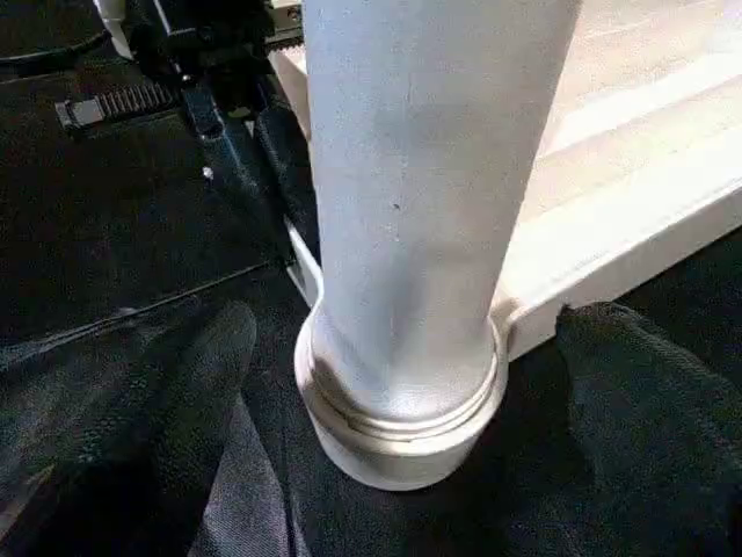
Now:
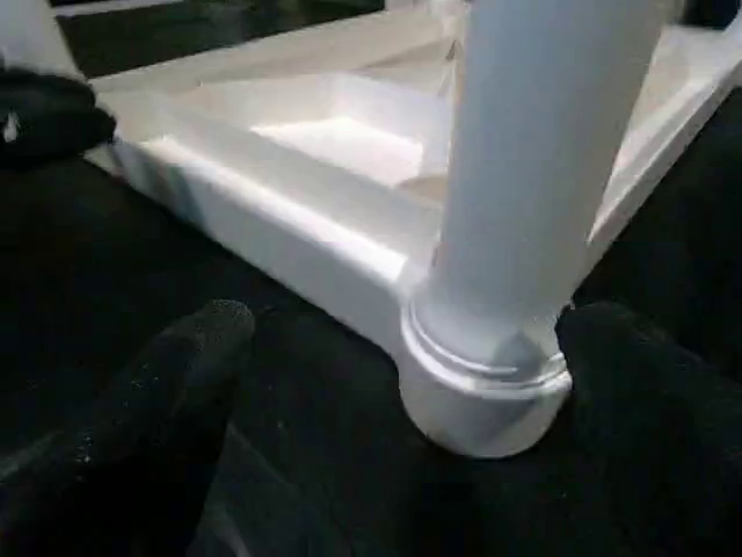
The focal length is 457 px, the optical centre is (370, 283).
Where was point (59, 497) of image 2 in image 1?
on the gripper
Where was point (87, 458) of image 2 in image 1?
on the gripper
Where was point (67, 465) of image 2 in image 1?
on the gripper
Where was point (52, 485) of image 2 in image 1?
on the gripper
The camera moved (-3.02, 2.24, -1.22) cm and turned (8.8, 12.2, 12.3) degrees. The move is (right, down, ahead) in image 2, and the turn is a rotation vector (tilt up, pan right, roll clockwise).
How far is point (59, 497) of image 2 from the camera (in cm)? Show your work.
In image 1: it moves with the camera, so can't triangulate
Depth ≈ 5.2 cm
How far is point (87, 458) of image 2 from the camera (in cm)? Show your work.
In image 1: it moves with the camera, so can't triangulate
Depth ≈ 5.5 cm
